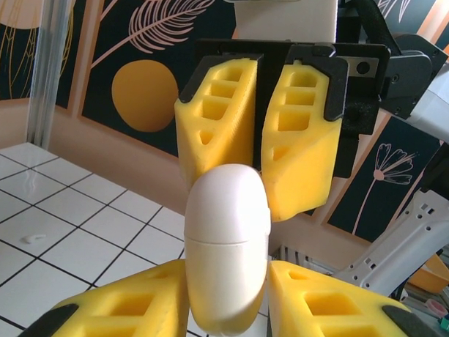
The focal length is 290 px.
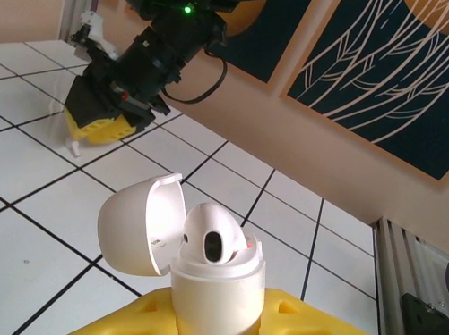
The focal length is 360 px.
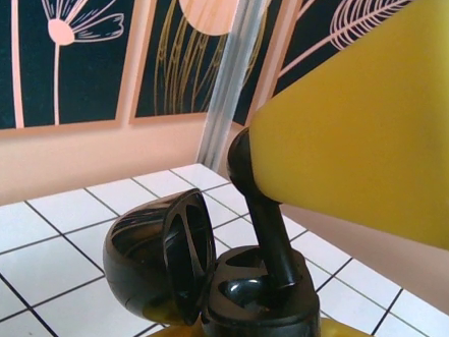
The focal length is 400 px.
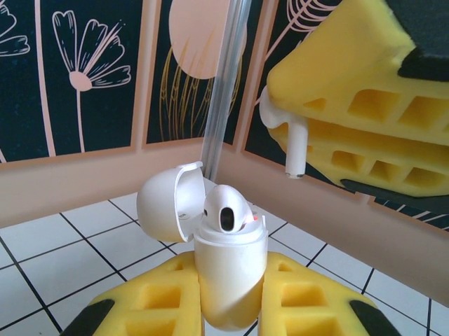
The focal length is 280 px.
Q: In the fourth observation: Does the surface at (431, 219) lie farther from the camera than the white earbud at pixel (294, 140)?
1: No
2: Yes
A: 2
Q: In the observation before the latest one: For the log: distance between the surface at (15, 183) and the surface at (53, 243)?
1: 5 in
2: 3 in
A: 1
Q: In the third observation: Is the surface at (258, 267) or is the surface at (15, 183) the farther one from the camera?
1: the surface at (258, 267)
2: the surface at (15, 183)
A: 2
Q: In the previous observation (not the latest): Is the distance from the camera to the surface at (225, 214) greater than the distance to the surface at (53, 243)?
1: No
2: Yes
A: 2
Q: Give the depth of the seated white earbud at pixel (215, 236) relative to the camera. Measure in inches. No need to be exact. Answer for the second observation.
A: 3 in
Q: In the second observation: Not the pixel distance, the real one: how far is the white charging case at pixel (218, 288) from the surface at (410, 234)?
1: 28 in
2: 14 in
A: 1
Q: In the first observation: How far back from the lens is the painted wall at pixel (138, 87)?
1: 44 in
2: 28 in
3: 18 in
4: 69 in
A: 2
